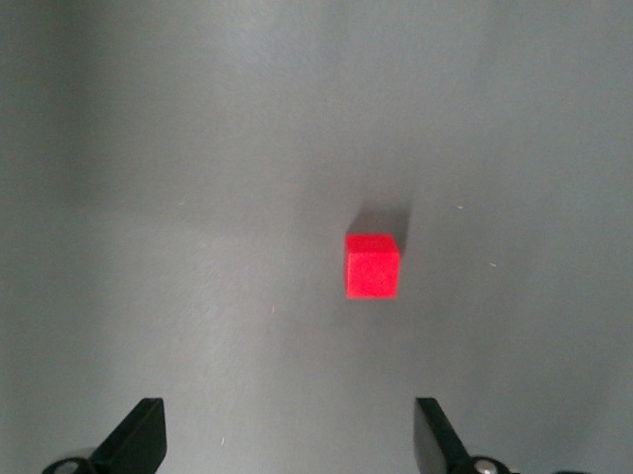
Q1. Width of the red cube located at (373,257) please. A rough figure will do.
A1. Approx. 4 cm.

Q2. Need depth of the red cube located at (373,257) from the camera. A rough figure will do.
A2. Approx. 28 cm.

